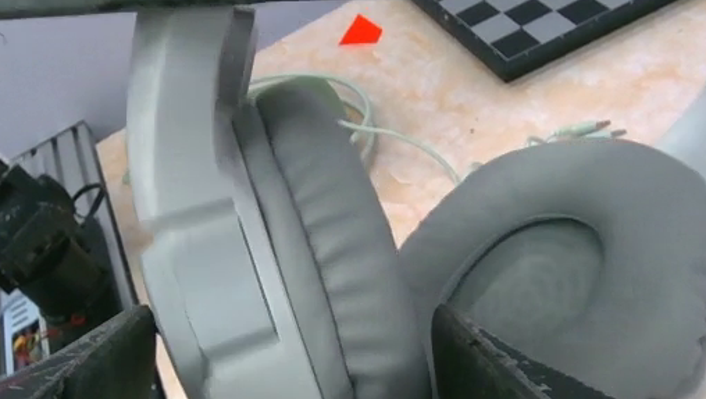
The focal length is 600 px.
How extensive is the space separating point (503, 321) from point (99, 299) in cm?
45.0

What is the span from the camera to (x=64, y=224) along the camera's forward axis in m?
0.470

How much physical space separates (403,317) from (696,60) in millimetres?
512

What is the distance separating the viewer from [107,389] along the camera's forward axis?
106 millimetres

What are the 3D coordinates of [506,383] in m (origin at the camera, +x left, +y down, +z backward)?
(-0.025, 0.030, -0.098)

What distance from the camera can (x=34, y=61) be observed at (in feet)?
2.299

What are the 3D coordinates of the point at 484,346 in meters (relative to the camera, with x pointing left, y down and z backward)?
(-0.025, 0.028, -0.116)

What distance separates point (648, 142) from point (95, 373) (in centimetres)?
48.2

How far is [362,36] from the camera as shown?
70.7 centimetres

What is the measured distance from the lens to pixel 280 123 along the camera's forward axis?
0.422ft

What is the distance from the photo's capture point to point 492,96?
576 millimetres

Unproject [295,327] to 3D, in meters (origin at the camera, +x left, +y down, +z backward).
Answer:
(0.012, 0.026, -0.121)

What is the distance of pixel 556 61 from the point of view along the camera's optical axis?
0.584 meters

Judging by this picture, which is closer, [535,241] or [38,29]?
[535,241]

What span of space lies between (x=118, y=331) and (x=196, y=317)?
17 mm

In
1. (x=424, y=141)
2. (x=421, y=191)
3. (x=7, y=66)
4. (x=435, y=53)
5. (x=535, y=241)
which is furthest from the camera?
(x=7, y=66)

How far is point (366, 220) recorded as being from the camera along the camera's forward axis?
128 millimetres

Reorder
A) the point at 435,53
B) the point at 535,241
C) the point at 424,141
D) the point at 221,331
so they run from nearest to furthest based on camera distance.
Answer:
the point at 221,331 → the point at 535,241 → the point at 424,141 → the point at 435,53

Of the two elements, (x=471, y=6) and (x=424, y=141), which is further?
(x=471, y=6)

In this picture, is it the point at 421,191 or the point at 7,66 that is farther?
the point at 7,66

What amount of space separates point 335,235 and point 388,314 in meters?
0.020

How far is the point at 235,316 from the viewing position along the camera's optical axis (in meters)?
0.118

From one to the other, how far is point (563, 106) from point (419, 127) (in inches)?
4.99
